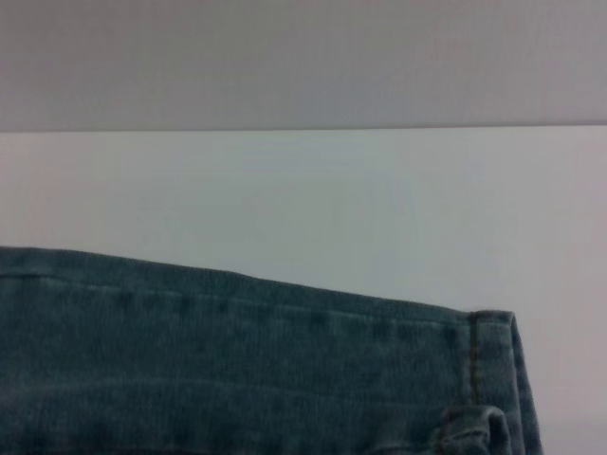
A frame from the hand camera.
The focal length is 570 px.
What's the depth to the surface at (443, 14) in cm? 29.3 cm
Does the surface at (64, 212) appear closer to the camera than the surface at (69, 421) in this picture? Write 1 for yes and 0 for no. 0
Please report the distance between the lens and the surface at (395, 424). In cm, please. 22.2 cm
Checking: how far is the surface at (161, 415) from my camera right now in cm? 23.1 cm
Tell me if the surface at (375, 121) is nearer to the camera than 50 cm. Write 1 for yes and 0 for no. 1
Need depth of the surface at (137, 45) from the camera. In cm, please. 32.2 cm
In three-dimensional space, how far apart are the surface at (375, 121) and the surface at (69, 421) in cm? 23.3 cm
